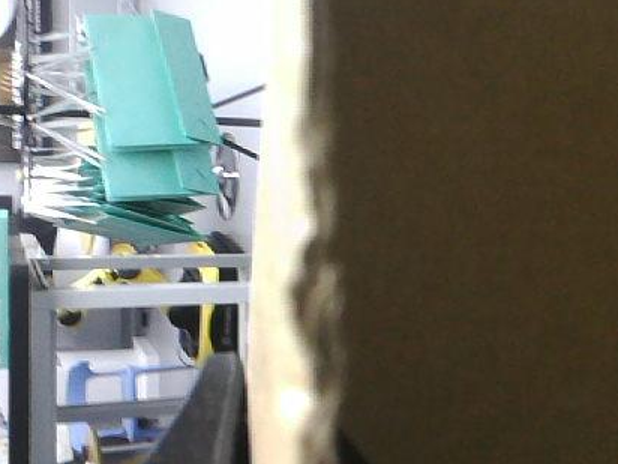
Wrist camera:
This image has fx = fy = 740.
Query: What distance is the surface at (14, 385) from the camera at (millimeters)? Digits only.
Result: 1690
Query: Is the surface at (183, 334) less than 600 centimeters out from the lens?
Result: yep
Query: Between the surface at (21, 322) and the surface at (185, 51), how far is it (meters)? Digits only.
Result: 0.919
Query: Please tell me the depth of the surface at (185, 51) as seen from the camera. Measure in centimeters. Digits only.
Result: 213.9
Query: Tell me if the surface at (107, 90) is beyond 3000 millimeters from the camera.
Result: nope
